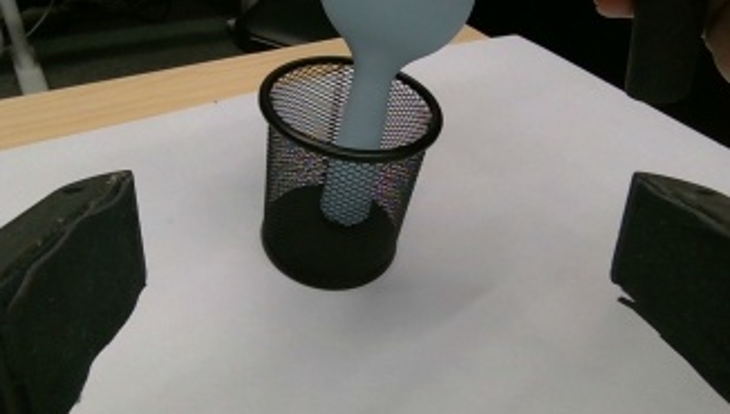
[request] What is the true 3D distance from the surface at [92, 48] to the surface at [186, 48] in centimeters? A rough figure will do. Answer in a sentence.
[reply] The surface at [92, 48] and the surface at [186, 48] are 30 centimetres apart.
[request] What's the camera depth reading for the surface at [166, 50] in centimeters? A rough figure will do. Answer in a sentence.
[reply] The surface at [166, 50] has a depth from the camera of 165 centimetres.
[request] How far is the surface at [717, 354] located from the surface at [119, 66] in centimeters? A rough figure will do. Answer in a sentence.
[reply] As the crow flies, the surface at [717, 354] to the surface at [119, 66] is 176 centimetres.
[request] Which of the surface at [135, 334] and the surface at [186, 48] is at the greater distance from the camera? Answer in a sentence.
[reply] In this photo, of the surface at [135, 334] and the surface at [186, 48], the more distant one is the surface at [186, 48].
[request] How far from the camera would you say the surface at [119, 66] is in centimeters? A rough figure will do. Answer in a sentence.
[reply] Measured from the camera, the surface at [119, 66] is 154 centimetres away.
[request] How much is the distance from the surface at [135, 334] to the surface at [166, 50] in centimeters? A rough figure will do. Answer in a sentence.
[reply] As the crow flies, the surface at [135, 334] to the surface at [166, 50] is 165 centimetres.
